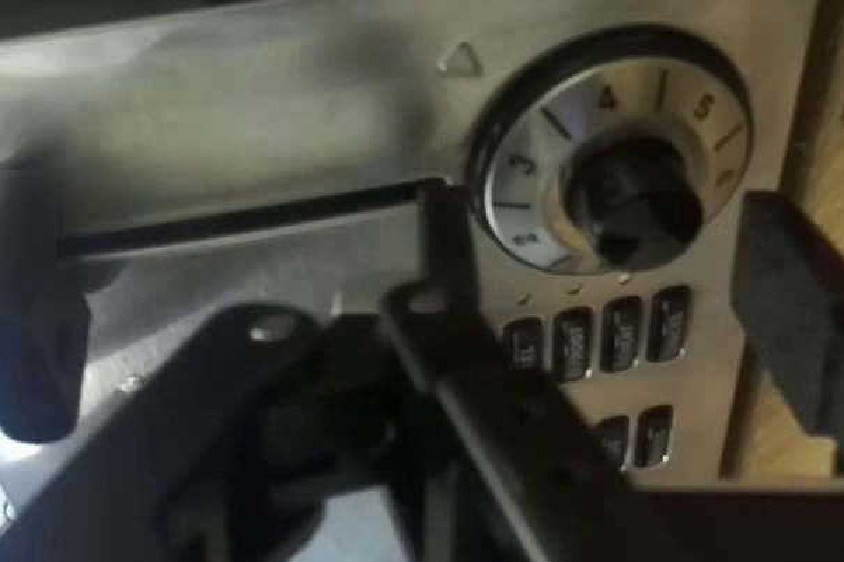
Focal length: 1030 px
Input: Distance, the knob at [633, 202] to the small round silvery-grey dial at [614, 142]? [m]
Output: 0.01
